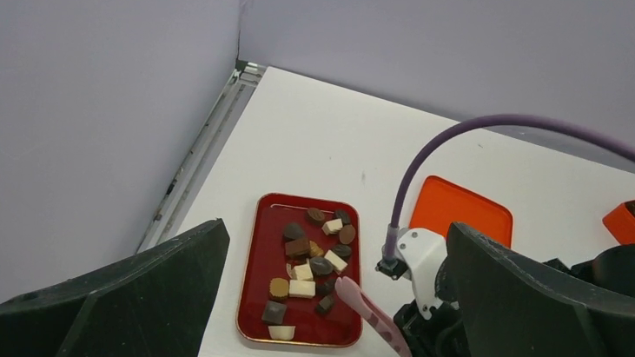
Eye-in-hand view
**Is the chocolate seen at (311, 264) within 30 inches of the gripper fingertips along a straight line?**
yep

**Is the gripper to the left or right of the red tray seen at (249, 307) in the image?**
right

